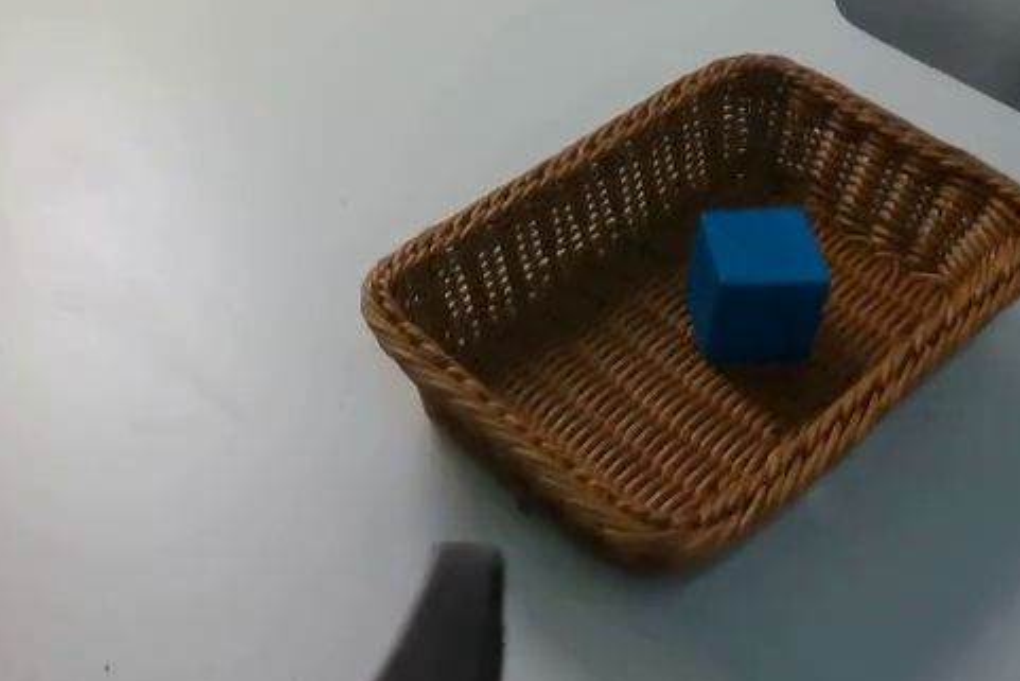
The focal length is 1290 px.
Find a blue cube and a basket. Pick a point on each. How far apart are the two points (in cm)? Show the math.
Blue cube: at (758, 274), depth ≈ 55.7 cm
Basket: at (535, 317), depth ≈ 60.7 cm
Gap in the image plane ≈ 9.5 cm
Depth gap = 60.7 - 55.7 = 5.0 cm
Total distance = sqrt(gap in the image plane^2 + depth gap^2) = sqrt(9.5^2 + 5.0^2) = 10.7 cm
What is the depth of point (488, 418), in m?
0.493
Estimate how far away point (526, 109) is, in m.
0.741
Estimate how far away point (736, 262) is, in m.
0.562
